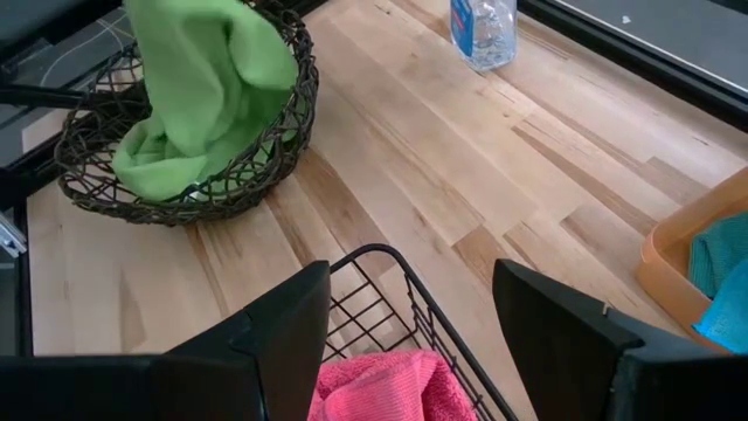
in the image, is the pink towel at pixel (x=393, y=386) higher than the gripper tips No.
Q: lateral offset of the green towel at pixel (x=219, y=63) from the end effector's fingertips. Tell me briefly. That's 17.9 cm left.
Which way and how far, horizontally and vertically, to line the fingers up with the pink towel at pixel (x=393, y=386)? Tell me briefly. Translate 0.4 cm left and 13.5 cm down.
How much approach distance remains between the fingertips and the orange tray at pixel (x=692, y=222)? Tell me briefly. The orange tray at pixel (x=692, y=222): 18.9 cm.
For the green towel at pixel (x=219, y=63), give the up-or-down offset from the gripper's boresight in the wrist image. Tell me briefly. 6.1 cm up.
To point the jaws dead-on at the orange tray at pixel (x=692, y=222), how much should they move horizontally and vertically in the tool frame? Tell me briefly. You'd move 24.1 cm right and 6.1 cm down.
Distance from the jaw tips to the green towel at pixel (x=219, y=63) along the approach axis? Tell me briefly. Still 31.9 cm.
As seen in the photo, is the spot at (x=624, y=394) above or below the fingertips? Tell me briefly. The spot at (x=624, y=394) appears below the fingertips in the photo.
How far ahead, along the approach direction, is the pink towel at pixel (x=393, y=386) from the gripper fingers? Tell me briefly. It's 9.2 cm.
